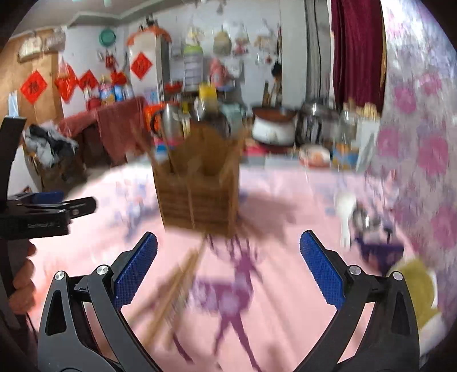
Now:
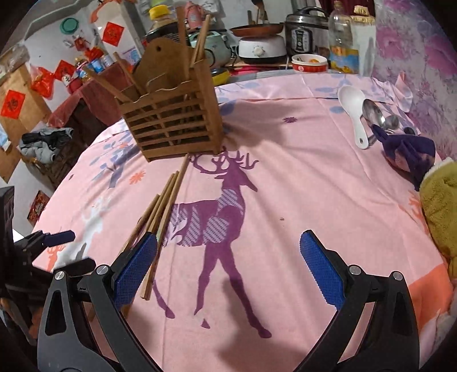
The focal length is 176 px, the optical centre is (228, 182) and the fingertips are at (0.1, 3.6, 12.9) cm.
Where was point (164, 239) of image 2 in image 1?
[185, 305]
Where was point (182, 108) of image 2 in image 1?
[211, 197]
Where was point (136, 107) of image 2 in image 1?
[171, 183]
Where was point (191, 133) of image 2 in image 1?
[212, 217]
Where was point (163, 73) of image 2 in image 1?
[198, 156]
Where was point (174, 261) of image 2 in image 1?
[194, 323]
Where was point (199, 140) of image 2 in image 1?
[217, 225]
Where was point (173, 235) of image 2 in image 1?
[194, 303]
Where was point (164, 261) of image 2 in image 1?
[185, 322]
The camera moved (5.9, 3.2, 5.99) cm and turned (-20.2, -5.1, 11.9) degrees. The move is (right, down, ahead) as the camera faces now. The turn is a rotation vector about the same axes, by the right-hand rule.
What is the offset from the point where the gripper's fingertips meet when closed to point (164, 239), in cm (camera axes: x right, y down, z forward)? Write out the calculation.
In image 1: (185, 305)
Lens distortion: noticeable, but triangulation still works here
With the camera's turn undone = (185, 305) rotated by (20.2, 5.1, -11.9) degrees = (223, 231)
Parallax in x = 223 - 164 = 59 px
Pixels from centre = 223 - 228 = -5 px
Depth = (focal length · move right - pixels from centre · move ahead) / parallax = (176 · 5.9 - (-5) · 5.99) / 59 = (1038.4 - (-29.95)) / 59 = 1068.35 / 59 = 18.1 cm
Right of the camera ≈ -7.2 cm
Down from the camera ≈ 6.4 cm
Offset = (right, down, depth) - fingertips = (-7.2, 6.4, 18.1) - (0.1, 3.6, 12.9) = (-7.3, 2.8, 5.2) cm
If I closed now, would that point be between the fingertips? no
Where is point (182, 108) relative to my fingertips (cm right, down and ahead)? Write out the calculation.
In image 1: (211, 197)
Lens distortion: too large to triangulate
Estimated depth ≈ 22.0 cm
Right of the camera ≈ -6.3 cm
Down from the camera ≈ -10.1 cm
Offset = (right, down, depth) - fingertips = (-6.3, -10.1, 22.0) - (0.1, 3.6, 12.9) = (-6.4, -13.7, 9.1) cm
If I closed now, would that point be between the fingertips? no
